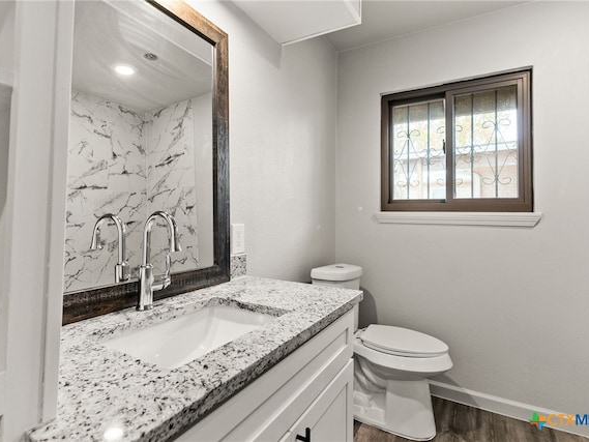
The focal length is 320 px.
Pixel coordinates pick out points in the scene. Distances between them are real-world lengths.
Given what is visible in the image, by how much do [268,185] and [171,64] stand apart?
28.2 inches

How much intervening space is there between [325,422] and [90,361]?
68cm

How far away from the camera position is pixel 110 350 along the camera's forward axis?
640 millimetres

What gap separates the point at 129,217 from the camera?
954 millimetres

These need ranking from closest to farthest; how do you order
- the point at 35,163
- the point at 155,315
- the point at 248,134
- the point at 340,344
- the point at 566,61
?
the point at 35,163, the point at 155,315, the point at 340,344, the point at 248,134, the point at 566,61

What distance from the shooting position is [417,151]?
2.24 meters

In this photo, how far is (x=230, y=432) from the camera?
1.90 feet

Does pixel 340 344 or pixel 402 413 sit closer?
pixel 340 344

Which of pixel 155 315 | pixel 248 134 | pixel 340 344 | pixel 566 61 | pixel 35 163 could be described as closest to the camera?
pixel 35 163

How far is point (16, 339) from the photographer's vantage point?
398mm

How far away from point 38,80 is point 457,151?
2.20 m

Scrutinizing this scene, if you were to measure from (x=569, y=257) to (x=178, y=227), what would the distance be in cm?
198

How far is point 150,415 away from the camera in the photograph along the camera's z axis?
1.43 ft

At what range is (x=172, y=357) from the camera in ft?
2.91

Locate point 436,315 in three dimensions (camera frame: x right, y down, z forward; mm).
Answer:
(899, 599, 2067)

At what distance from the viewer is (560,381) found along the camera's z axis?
1.76 m

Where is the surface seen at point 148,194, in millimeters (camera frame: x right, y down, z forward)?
(-465, -86, 1008)

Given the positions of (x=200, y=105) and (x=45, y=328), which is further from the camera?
(x=200, y=105)

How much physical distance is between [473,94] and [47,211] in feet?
7.75

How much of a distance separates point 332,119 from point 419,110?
598mm

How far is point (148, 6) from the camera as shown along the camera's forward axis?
102 cm

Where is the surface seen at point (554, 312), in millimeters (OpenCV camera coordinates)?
(1404, 493, 1779)

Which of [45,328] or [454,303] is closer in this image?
[45,328]
